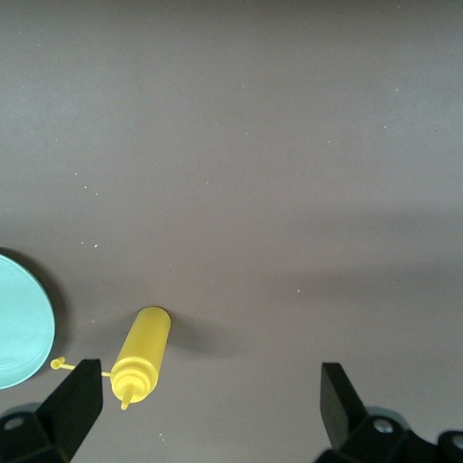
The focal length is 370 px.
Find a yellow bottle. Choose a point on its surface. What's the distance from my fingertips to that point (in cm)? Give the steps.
Where the fingertips would meet: pixel (215, 368), depth: about 16.4 cm
Yellow bottle: pixel (135, 371), depth: about 36.5 cm
Ahead = object depth - fingertip depth = 36.5 - 16.4 = 20.1 cm
Right of the fingertips: about -9.1 cm
Down from the fingertips: about 7.7 cm
Straight-line distance = sqrt(ahead^2 + right^2 + down^2) = sqrt(20.1^2 + (-9.1)^2 + 7.7^2) = 23.4 cm
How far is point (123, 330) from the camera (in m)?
0.513
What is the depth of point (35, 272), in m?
0.496
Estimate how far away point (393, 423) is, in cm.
10.2
